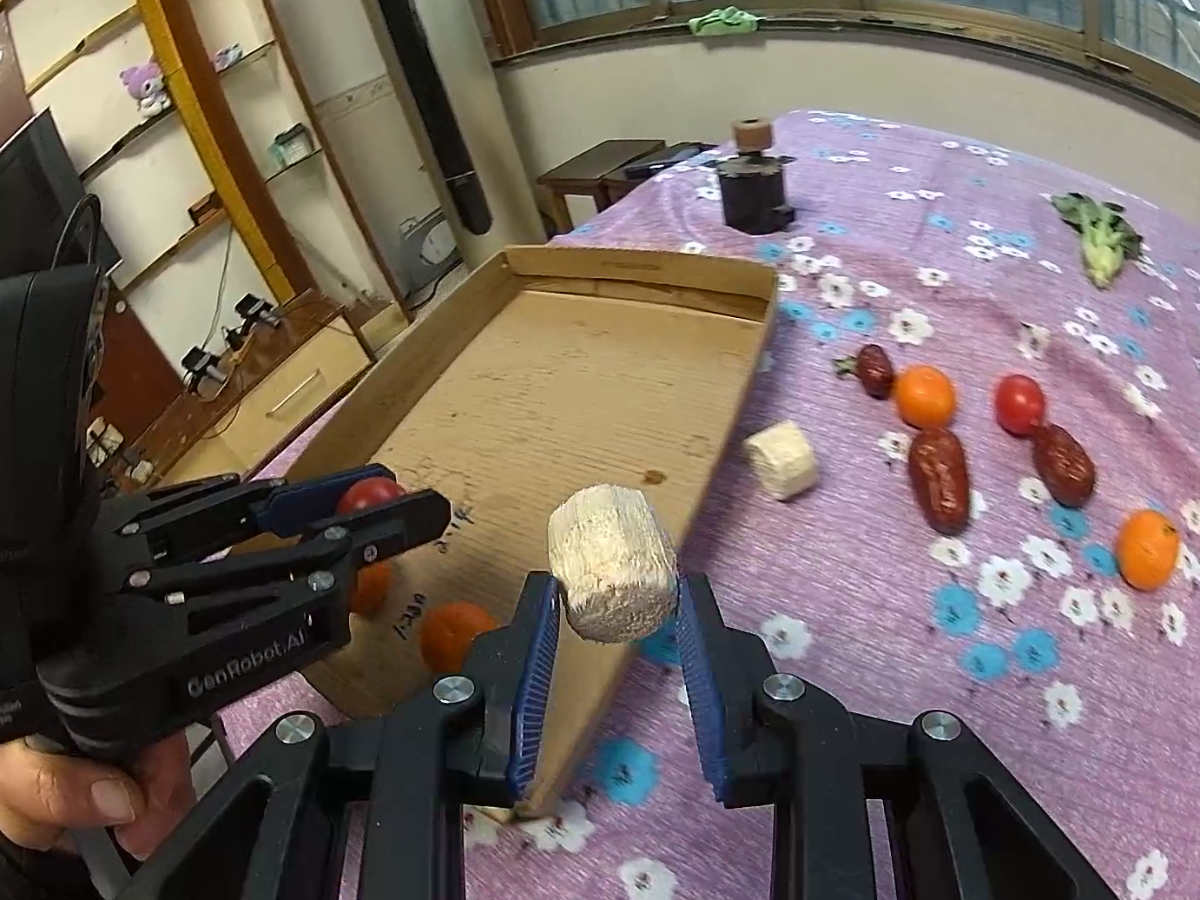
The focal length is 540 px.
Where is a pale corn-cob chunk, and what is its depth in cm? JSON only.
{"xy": [613, 565], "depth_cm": 11.3}
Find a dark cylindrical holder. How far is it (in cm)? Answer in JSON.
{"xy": [754, 191], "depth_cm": 37.9}
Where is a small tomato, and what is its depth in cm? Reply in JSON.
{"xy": [1018, 404], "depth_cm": 20.8}
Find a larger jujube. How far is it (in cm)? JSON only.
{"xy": [1064, 465], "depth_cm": 18.0}
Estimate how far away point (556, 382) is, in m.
0.312
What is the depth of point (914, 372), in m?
0.235
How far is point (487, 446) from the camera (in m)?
0.287
